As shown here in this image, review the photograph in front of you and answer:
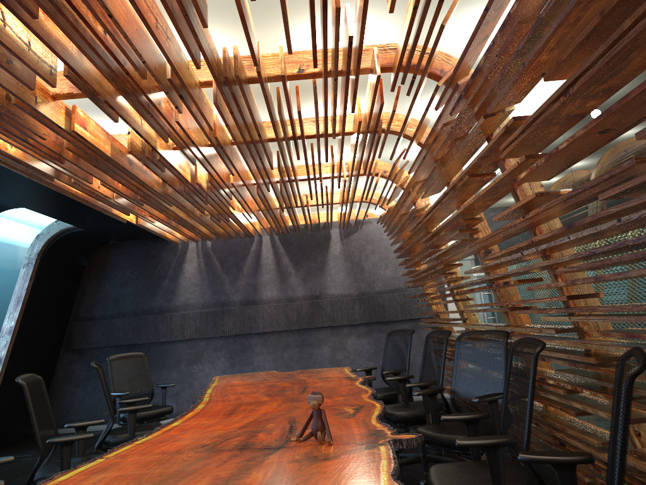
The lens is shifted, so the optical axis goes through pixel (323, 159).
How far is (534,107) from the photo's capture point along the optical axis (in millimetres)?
5595

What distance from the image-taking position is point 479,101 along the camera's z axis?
3.48m

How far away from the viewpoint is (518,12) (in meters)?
2.55

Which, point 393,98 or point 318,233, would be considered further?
point 318,233

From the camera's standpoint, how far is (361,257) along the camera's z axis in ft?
32.1

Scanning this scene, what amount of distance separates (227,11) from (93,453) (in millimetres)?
6402

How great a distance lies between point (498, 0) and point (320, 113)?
137 inches

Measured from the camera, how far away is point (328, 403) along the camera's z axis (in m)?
4.16

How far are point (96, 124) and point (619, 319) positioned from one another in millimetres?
3881

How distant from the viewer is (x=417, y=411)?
489cm

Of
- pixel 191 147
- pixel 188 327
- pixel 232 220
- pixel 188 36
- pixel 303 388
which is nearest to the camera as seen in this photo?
pixel 188 36

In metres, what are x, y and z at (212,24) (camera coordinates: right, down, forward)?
(-0.81, -0.99, 4.05)

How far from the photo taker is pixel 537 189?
3642 mm

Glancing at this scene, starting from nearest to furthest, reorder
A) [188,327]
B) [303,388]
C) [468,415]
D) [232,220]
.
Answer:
[468,415] → [303,388] → [232,220] → [188,327]

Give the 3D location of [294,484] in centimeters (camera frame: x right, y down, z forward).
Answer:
(-11, 127, 217)

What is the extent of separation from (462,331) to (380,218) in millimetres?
2714

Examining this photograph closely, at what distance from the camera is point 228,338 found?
9435mm

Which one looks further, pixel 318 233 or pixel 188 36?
pixel 318 233

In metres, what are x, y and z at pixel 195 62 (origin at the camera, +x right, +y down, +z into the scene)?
(-0.74, -0.56, 3.22)

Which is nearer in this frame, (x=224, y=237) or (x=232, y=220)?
(x=232, y=220)

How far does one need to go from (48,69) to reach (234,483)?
247cm

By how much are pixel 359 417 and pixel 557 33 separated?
254 cm

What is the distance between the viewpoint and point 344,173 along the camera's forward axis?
6337mm
